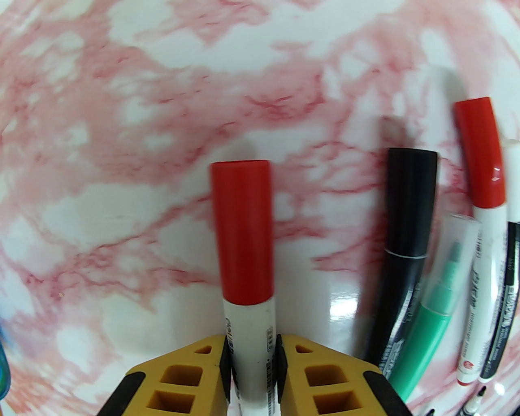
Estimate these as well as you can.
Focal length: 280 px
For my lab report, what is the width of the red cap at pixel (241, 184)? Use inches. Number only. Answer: 0.6
